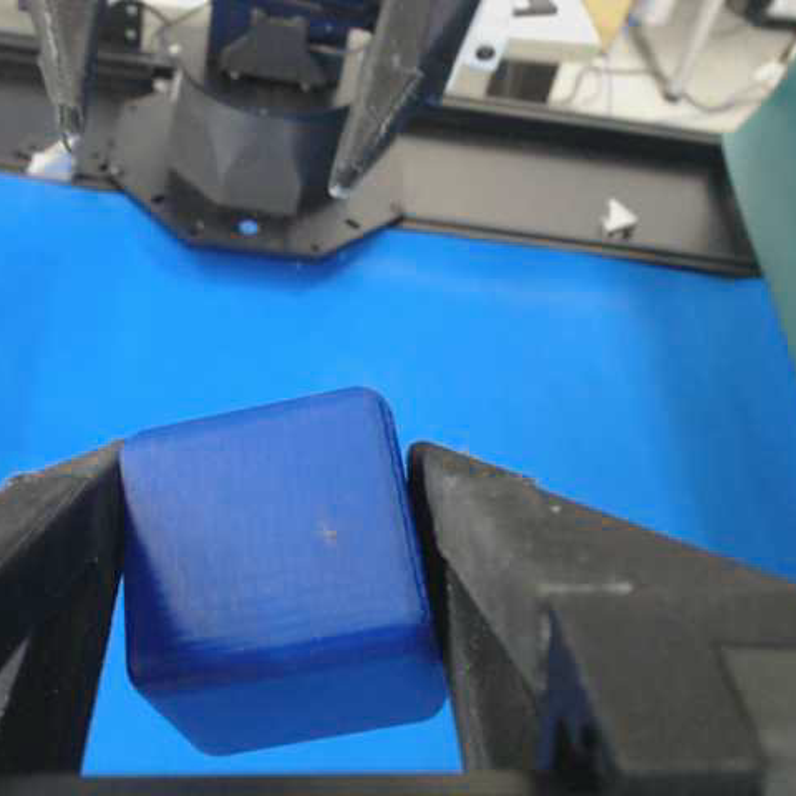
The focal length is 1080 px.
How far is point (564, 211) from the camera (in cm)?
75.7
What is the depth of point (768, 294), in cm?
72.5
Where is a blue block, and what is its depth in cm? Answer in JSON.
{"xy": [276, 564], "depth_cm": 13.0}
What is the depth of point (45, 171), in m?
0.704
